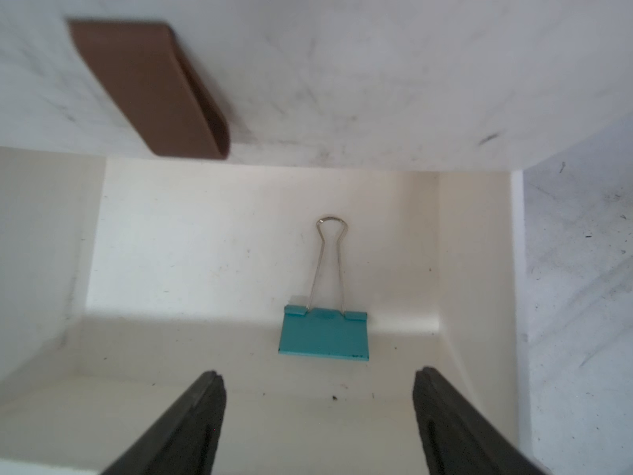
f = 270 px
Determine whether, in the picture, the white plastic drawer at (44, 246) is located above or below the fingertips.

above

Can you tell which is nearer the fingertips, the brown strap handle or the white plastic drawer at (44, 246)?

the brown strap handle

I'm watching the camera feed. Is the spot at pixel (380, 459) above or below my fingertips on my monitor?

below

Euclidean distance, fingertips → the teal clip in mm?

61 millimeters

